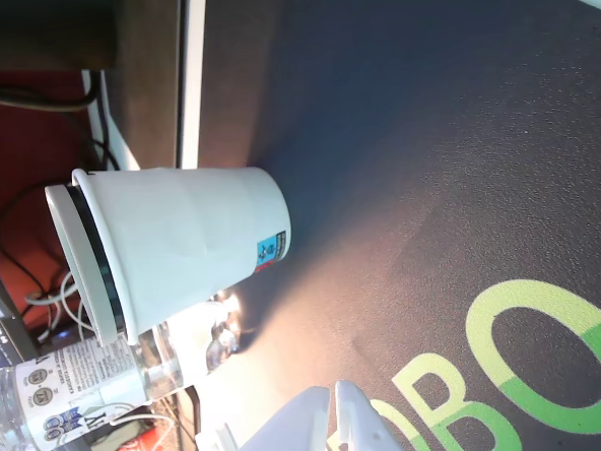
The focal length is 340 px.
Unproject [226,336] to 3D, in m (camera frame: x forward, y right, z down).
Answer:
(0.236, -0.051, 0.077)

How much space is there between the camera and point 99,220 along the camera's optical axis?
0.10 m

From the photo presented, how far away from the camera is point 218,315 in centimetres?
24.1

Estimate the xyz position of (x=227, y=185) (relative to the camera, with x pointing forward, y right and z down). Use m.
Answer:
(0.138, -0.029, -0.016)

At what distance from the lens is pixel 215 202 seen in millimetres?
130

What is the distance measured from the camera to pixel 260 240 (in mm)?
143

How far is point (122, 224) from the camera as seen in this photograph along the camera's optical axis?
105 millimetres

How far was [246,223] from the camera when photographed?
137 millimetres

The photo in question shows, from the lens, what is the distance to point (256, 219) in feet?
0.46

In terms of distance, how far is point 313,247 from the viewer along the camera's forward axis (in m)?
0.15

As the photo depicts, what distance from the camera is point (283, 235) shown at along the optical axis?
0.15m
